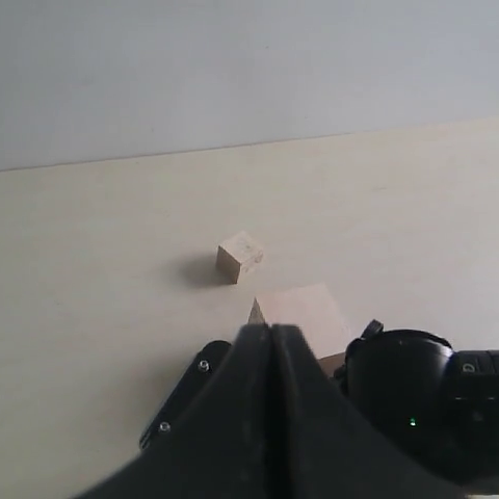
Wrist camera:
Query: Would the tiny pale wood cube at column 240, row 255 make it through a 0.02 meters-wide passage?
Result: no
